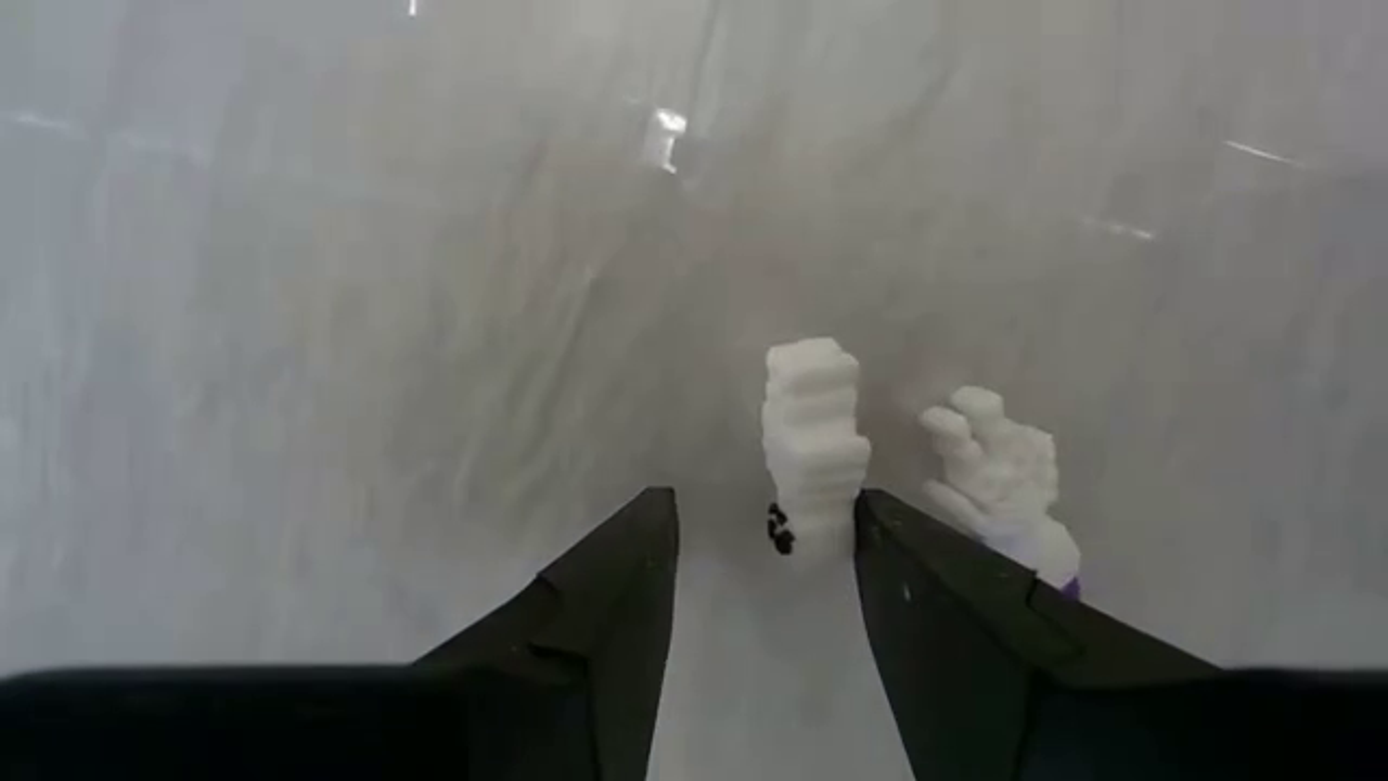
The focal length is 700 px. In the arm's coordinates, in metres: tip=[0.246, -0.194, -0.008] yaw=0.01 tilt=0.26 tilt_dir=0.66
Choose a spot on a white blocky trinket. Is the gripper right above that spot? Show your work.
White blocky trinket: at (814, 441)
Where the gripper would land: (765, 519)
Offset right in the picture ≈ 0.003 m
Offset up in the picture ≈ 0.015 m
Picture right, in the arm's axes = (cos(yaw), sin(yaw)) = (cos(0.01), sin(0.01)) = (1.000, 0.010)
Picture up, in the arm's axes = (-sin(yaw), cos(yaw)) = (-0.010, 1.000)
Move = offset right × picture right + offset up × picture up = 0.003 × (1.000, 0.010) + 0.015 × (-0.010, 1.000) = (0.003, 0.015) m
Target = tip + move = (0.246, -0.194) + (0.003, 0.015) = (0.249, -0.179) m
Distance to move = √(0.003² + 0.015²) = 0.015 m
Lined up (within 0.02 m)? 0.015 < 0.02, so yes
